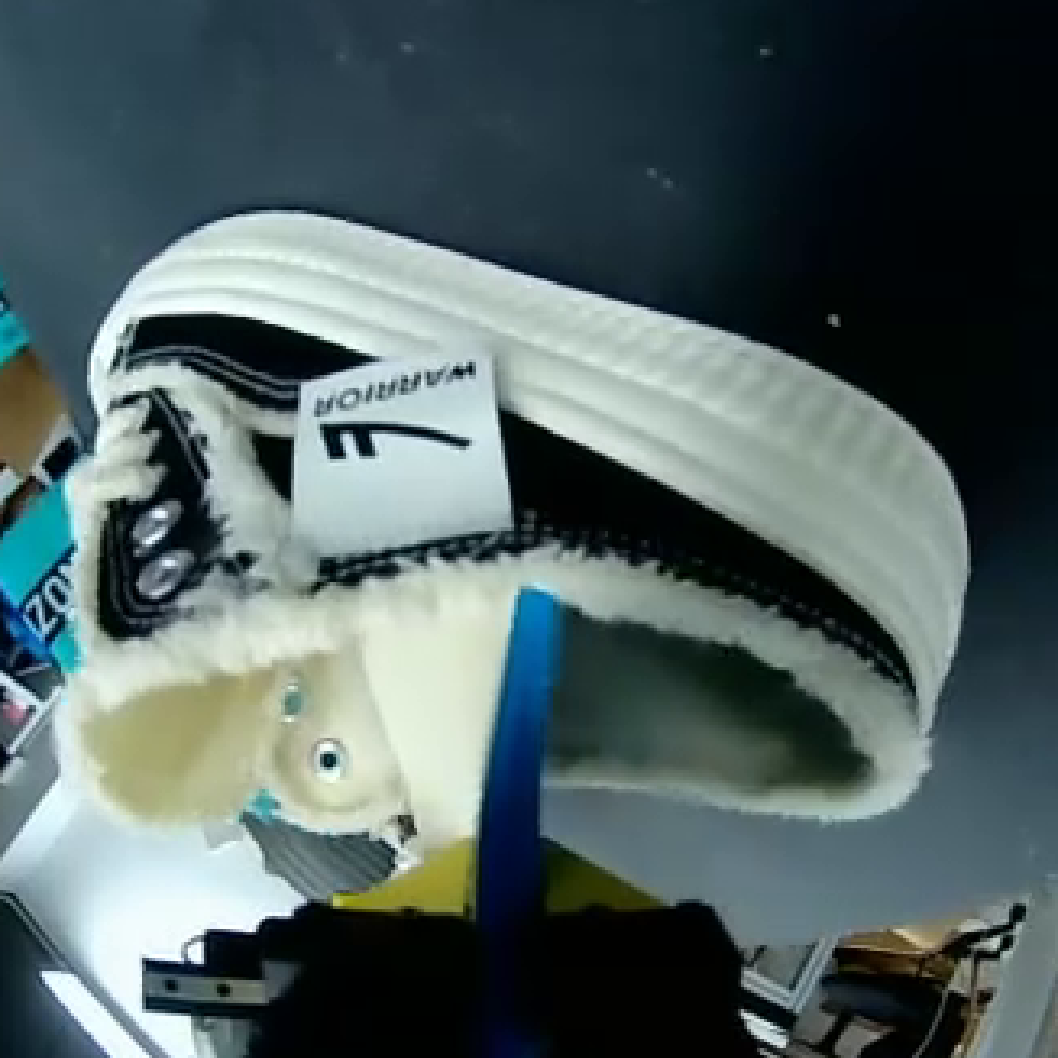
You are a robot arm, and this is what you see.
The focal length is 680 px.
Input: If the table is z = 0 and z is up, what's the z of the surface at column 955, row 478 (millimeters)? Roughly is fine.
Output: About 0 millimeters
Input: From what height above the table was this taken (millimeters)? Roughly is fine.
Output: About 100 millimeters
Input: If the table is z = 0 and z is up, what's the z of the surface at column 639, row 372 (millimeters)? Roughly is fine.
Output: About 21 millimeters
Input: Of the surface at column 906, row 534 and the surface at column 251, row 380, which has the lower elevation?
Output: The surface at column 906, row 534
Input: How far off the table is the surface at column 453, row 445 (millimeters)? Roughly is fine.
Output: About 47 millimeters
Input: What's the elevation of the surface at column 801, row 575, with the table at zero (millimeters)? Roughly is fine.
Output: About 38 millimeters
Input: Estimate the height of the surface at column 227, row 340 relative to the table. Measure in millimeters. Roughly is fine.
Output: About 40 millimeters
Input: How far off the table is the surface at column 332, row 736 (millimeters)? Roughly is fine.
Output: About 84 millimeters
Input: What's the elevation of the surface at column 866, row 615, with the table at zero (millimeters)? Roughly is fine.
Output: About 38 millimeters
